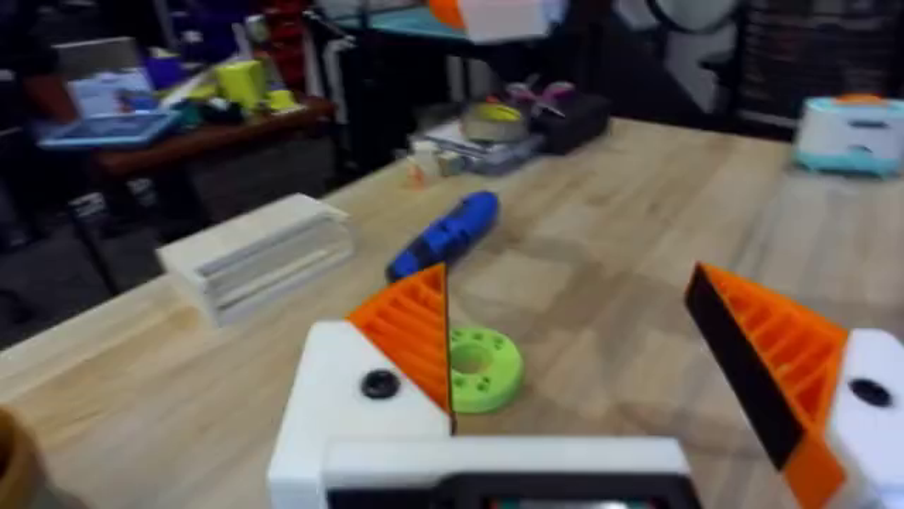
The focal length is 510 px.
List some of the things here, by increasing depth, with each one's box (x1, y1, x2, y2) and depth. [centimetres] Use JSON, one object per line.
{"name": "green ring", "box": [449, 328, 524, 413], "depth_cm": 44.3}
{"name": "white wooden box", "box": [157, 194, 355, 327], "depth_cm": 52.8}
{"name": "blue screwdriver", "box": [386, 191, 500, 283], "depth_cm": 57.6}
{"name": "white toaster", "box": [794, 95, 904, 177], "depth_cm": 68.9}
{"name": "tape roll", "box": [462, 103, 528, 143], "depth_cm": 81.0}
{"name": "black case", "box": [533, 93, 610, 156], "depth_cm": 86.2}
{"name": "yellow box", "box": [215, 61, 267, 112], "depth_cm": 155.2}
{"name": "yellow box", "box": [267, 89, 298, 112], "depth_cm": 159.4}

